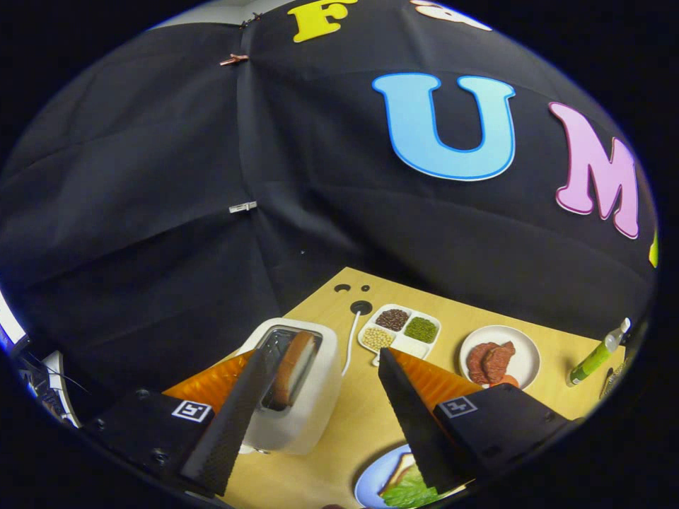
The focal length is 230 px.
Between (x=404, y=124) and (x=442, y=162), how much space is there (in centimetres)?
13.2

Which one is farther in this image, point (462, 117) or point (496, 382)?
point (462, 117)

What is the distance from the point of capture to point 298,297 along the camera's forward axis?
0.86 m

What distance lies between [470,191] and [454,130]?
0.16m

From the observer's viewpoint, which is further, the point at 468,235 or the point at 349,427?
the point at 468,235

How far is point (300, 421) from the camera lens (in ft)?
0.53

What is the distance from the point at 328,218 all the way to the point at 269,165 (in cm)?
28.4

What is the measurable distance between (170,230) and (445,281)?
779 millimetres

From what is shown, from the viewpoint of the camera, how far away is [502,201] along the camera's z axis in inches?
16.27

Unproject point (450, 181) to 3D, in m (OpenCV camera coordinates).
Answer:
(0.254, -0.192, 0.463)

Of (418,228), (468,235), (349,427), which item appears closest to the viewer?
(349,427)

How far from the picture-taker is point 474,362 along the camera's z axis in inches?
13.43

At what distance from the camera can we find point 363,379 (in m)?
0.35

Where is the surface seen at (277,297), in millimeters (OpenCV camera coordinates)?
(-240, 194, 867)

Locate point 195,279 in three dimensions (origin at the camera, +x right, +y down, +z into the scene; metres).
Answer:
(-0.439, 0.085, 0.610)

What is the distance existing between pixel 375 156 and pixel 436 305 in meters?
0.45

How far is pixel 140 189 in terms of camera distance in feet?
1.32

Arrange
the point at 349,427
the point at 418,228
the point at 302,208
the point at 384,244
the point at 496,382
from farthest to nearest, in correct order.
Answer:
the point at 302,208
the point at 384,244
the point at 418,228
the point at 496,382
the point at 349,427

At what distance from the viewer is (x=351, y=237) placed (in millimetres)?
703

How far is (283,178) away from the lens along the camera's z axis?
0.70m

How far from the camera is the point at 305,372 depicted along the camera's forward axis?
22.1 cm

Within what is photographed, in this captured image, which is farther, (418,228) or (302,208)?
(302,208)

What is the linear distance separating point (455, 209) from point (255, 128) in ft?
2.11
